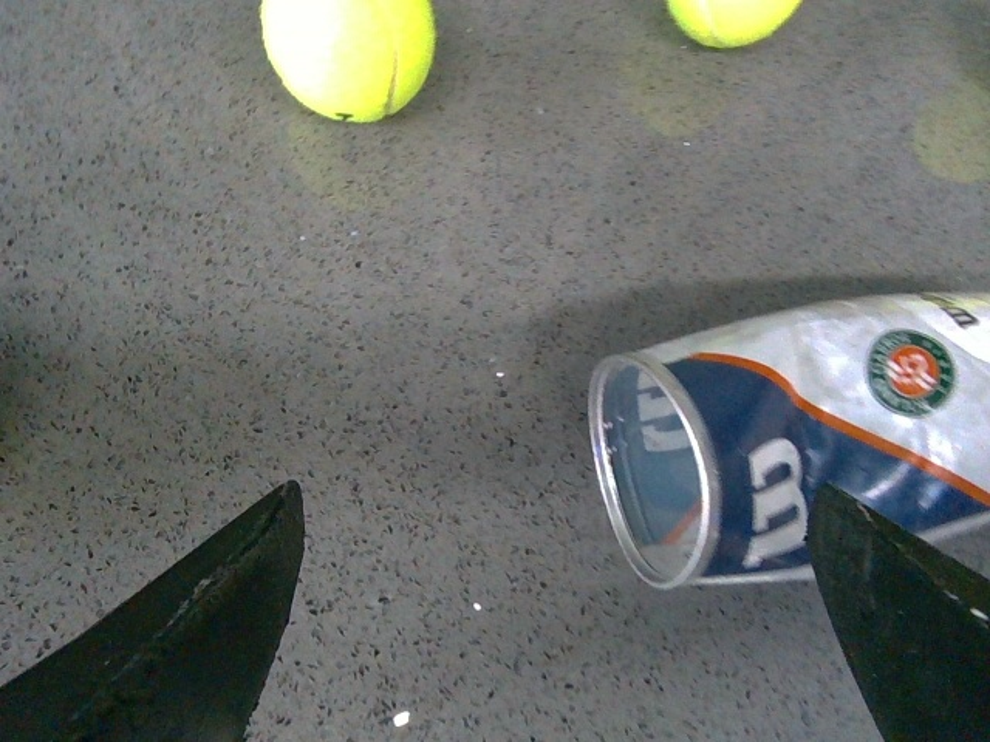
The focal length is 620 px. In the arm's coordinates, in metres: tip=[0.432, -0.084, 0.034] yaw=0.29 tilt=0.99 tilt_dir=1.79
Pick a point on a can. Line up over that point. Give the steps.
Can: pixel (723, 425)
Spot straight below the gripper: (474, 601)
Gap right in the picture ≈ 0.064 m
Gap up in the picture ≈ 0.042 m
Picture right, in the arm's axes = (cos(yaw), sin(yaw)) = (cos(0.29), sin(0.29)) = (0.958, 0.286)
Picture up, in the arm's axes = (-sin(yaw), cos(yaw)) = (-0.286, 0.958)
Move = gap right × picture right + gap up × picture up = 0.064 × (0.958, 0.286) + 0.042 × (-0.286, 0.958) = (0.049, 0.059) m
New position = tip + move = (0.432, -0.084) + (0.049, 0.059) = (0.481, -0.025) m
Length of the move = √(0.049² + 0.059²) = 0.077 m
Already lined up (within 0.02 m)? 0.077 ≥ 0.02, so no
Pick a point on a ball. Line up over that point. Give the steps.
Ball: pixel (351, 57)
Spot straight below the gripper: (474, 601)
Gap right in the picture ≈ -0.057 m
Gap up in the picture ≈ 0.178 m
Picture right, in the arm's axes = (cos(yaw), sin(yaw)) = (cos(0.29), sin(0.29)) = (0.958, 0.286)
Picture up, in the arm's axes = (-sin(yaw), cos(yaw)) = (-0.286, 0.958)
Move = gap right × picture right + gap up × picture up = -0.057 × (0.958, 0.286) + 0.178 × (-0.286, 0.958) = (-0.106, 0.154) m
New position = tip + move = (0.432, -0.084) + (-0.106, 0.154) = (0.326, 0.070) m
Length of the move = √((-0.106)² + 0.154²) = 0.187 m
Already lined up (within 0.02 m)? 0.187 ≥ 0.02, so no
